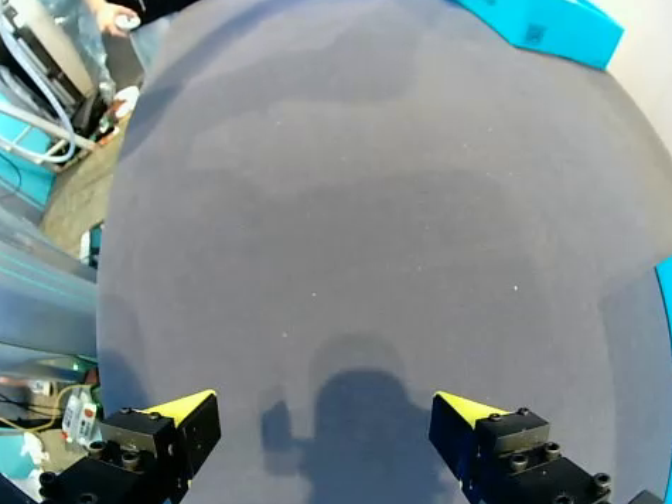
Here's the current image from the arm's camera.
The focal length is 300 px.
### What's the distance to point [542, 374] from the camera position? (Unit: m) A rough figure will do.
0.19 m

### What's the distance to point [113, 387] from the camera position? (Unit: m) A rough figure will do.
0.21 m

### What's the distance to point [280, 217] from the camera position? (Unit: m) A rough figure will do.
0.26 m

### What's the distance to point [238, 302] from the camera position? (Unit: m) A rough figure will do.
0.23 m

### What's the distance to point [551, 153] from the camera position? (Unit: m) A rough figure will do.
0.27 m

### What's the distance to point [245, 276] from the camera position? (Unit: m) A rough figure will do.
0.24 m

